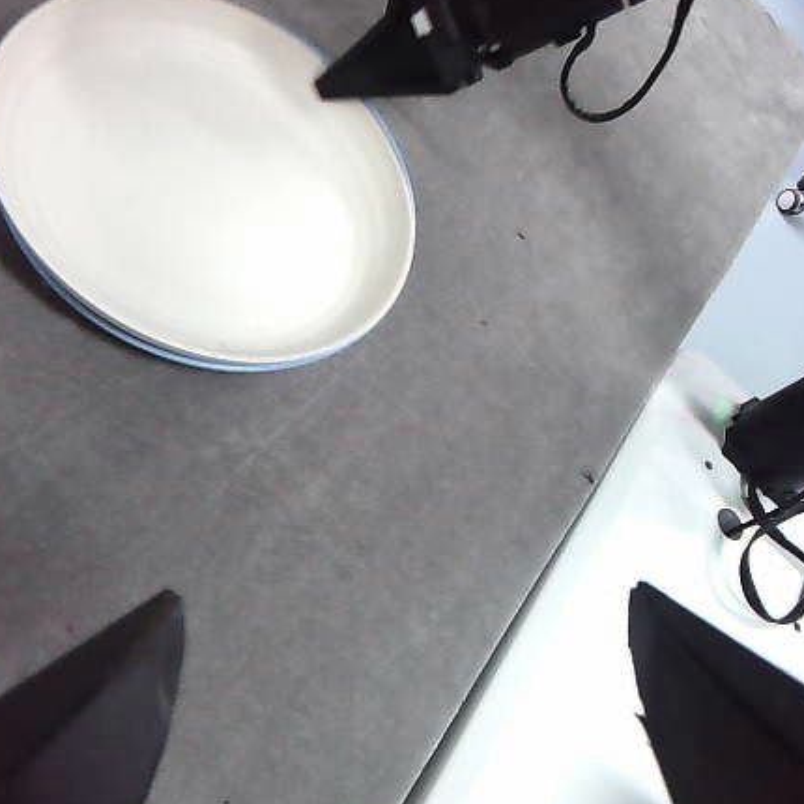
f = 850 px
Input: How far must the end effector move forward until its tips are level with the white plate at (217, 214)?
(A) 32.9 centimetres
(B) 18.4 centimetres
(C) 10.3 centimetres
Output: A
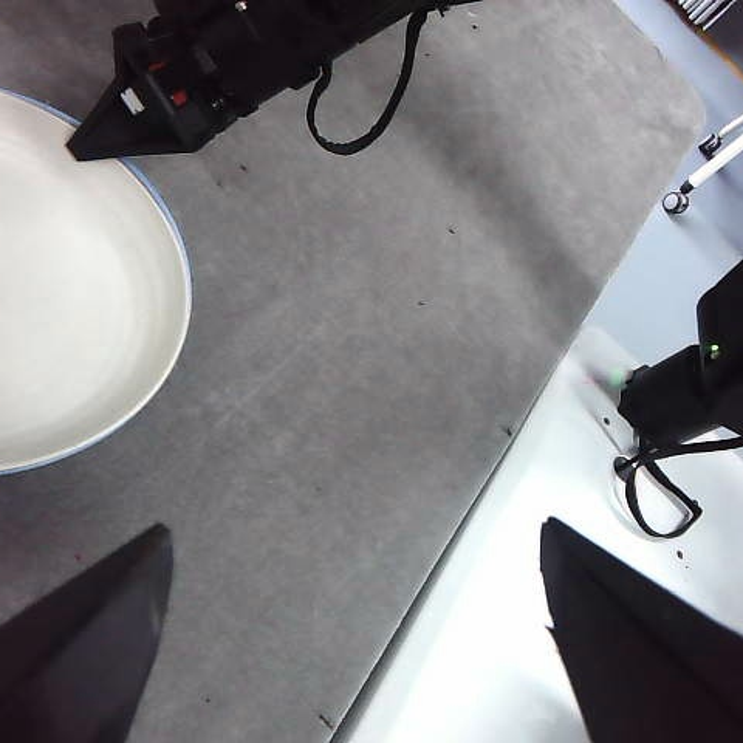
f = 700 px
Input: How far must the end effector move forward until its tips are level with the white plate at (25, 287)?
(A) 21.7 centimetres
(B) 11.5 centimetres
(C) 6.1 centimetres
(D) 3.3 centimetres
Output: A
